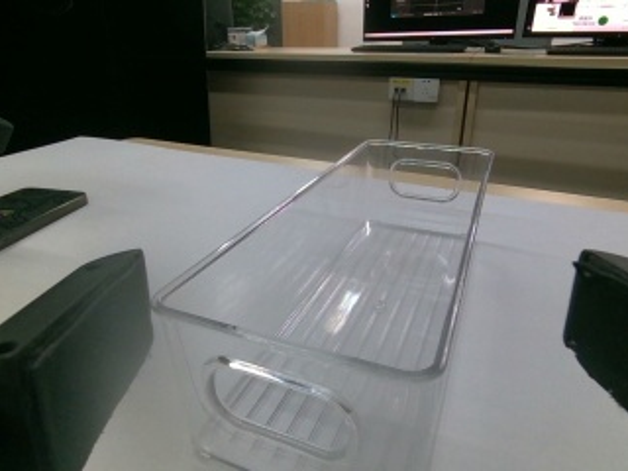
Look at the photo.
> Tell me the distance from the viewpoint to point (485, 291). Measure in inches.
10.9 in.
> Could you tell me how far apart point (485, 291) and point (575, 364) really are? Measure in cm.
7.1 cm.
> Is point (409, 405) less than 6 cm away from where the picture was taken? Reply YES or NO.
NO.
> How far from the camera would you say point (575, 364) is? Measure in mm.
216 mm.
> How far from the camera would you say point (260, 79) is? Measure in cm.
170.2 cm.
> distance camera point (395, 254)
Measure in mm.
323 mm.
